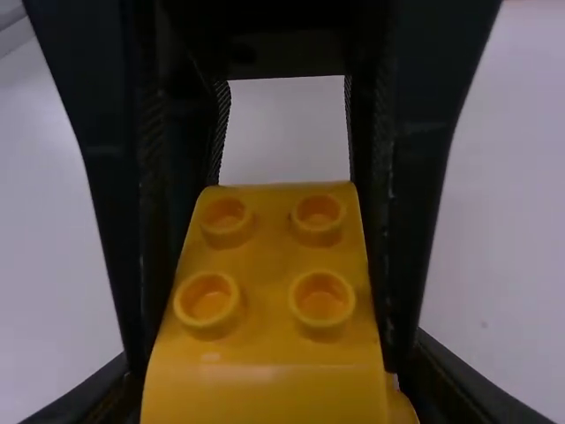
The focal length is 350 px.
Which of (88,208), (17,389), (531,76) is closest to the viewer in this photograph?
(17,389)

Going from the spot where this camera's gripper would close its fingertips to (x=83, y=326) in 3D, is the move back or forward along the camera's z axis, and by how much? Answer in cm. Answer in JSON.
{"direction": "forward", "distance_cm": 2.6}

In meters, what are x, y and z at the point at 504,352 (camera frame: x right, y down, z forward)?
(0.067, 0.042, 0.105)

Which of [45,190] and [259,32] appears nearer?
[259,32]

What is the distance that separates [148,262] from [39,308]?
0.356 feet

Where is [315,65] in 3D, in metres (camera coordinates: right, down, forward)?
(0.009, -0.044, 0.100)

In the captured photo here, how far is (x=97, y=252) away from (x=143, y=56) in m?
0.119

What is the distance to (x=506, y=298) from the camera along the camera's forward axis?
0.383 ft

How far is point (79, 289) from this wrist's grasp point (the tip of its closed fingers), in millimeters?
87

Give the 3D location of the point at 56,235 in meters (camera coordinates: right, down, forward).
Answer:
(-0.101, 0.009, 0.152)

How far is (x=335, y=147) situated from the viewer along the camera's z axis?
180 millimetres

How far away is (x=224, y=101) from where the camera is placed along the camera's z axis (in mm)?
107

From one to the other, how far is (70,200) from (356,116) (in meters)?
0.148

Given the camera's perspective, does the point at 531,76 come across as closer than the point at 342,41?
No

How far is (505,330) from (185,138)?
0.112 metres

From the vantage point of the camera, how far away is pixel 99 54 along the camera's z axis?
1.71 inches

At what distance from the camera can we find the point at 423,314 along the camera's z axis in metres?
0.115

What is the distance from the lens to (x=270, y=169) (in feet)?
0.566

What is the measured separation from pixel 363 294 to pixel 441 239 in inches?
3.71

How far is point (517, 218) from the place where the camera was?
0.140 m

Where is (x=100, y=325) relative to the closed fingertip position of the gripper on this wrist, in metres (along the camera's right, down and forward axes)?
(-0.065, 0.004, 0.026)

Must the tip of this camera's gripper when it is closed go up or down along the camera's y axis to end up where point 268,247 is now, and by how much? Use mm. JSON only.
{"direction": "up", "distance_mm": 29}

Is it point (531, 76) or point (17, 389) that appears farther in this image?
point (531, 76)

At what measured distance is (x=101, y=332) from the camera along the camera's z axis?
4.68 inches

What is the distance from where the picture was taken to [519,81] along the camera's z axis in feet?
0.702

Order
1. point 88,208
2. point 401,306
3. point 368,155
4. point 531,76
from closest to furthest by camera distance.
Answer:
point 401,306
point 368,155
point 88,208
point 531,76

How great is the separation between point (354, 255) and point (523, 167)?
0.475 feet
